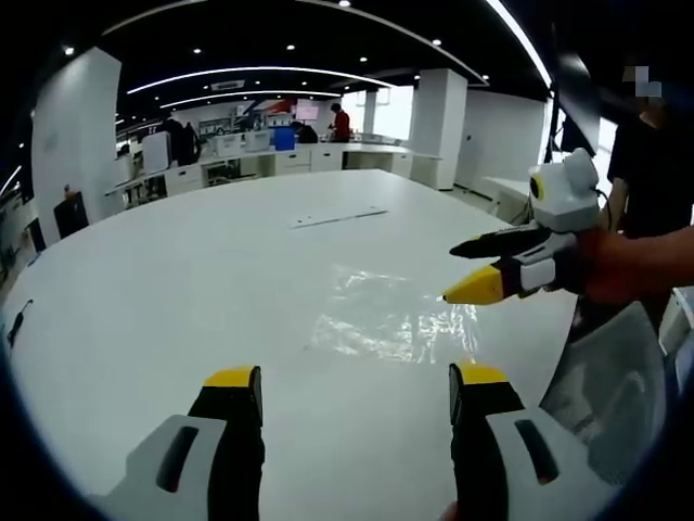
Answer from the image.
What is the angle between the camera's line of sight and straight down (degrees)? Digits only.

58

